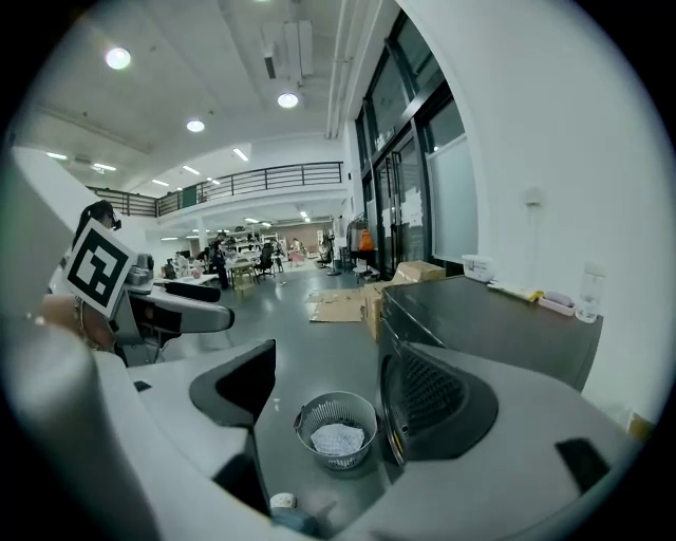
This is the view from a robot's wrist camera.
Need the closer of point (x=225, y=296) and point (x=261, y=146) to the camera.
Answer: point (x=225, y=296)
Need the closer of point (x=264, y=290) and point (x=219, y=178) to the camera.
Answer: point (x=264, y=290)
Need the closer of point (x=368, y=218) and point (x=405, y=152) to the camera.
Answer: point (x=405, y=152)
